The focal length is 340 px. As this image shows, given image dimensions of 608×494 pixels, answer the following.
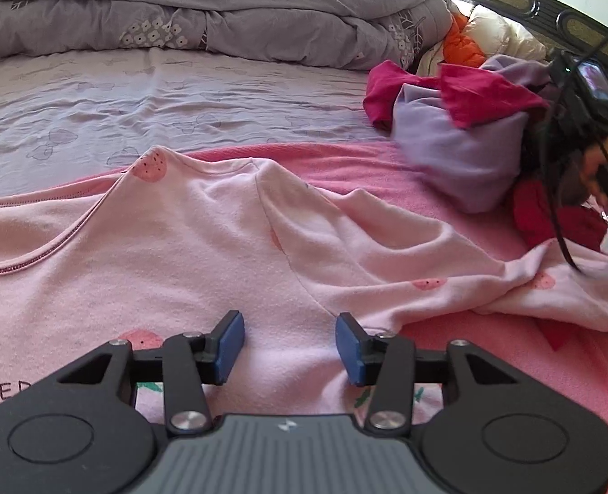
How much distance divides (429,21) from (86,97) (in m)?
0.946

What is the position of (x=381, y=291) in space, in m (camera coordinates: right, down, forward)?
(0.039, 0.022, 0.165)

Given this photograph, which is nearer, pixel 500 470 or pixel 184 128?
pixel 500 470

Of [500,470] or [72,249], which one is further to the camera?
[72,249]

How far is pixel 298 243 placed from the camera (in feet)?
0.608

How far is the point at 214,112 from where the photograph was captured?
1.185ft

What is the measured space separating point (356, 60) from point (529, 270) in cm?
71.7

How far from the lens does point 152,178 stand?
0.624ft

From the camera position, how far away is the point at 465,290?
18.4 cm

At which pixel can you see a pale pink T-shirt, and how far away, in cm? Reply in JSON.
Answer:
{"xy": [162, 255], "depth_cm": 16.4}

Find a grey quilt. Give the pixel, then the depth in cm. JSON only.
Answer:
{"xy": [180, 15], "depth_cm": 52.4}

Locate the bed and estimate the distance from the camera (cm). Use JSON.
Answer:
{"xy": [117, 97], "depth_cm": 33.6}

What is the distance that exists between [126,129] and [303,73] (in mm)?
447

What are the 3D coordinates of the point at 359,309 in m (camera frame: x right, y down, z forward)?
(0.027, 0.030, 0.160)

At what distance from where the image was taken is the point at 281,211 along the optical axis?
20.0cm

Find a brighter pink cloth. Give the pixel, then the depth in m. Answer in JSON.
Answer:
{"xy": [379, 165], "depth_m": 0.371}

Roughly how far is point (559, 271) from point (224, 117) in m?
0.370

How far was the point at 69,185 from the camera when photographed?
7.18 inches

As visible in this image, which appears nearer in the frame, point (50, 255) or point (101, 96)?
point (50, 255)

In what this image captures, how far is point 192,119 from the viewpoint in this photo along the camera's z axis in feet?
1.099

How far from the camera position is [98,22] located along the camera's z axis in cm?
44.2
